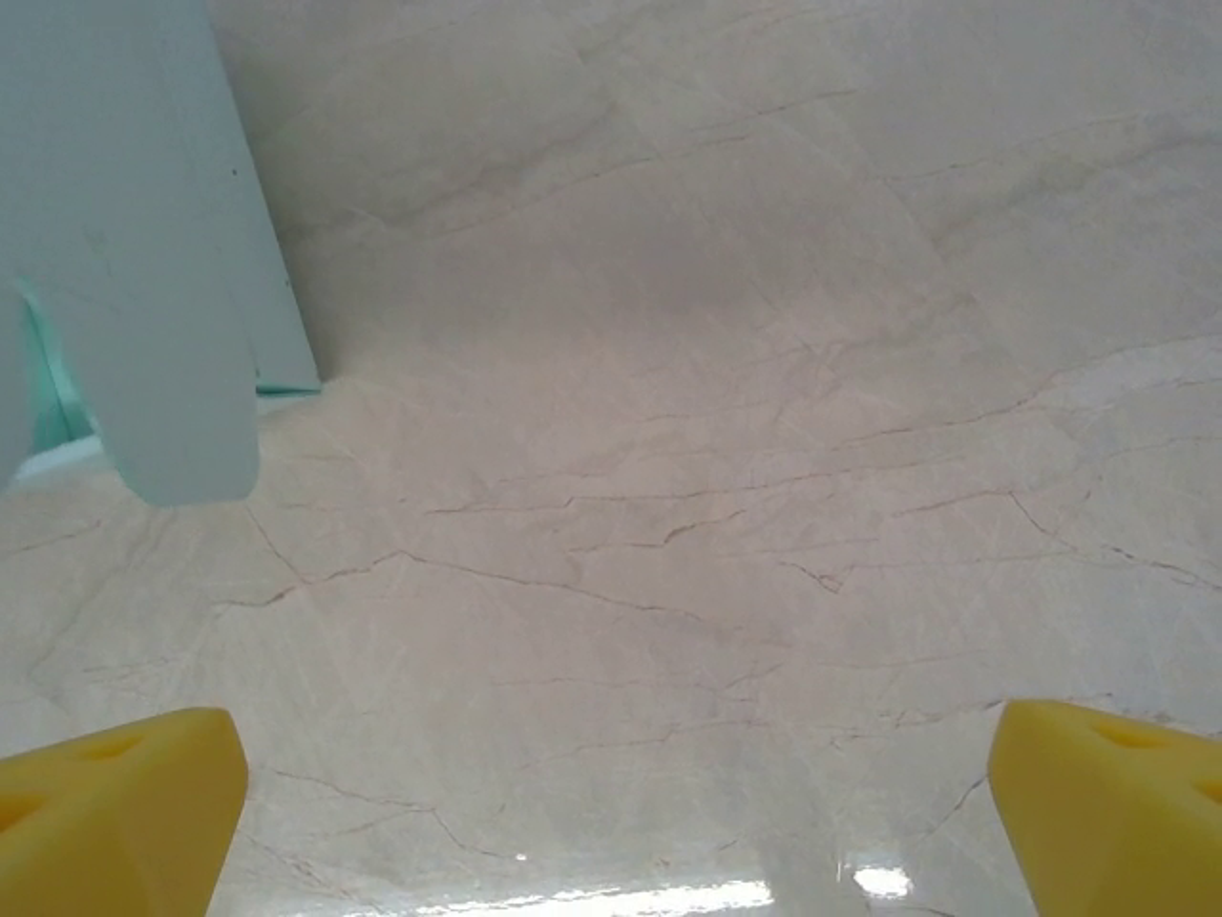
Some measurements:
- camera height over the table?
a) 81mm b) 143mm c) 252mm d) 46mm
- c) 252mm
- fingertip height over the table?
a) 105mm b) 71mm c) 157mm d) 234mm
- c) 157mm
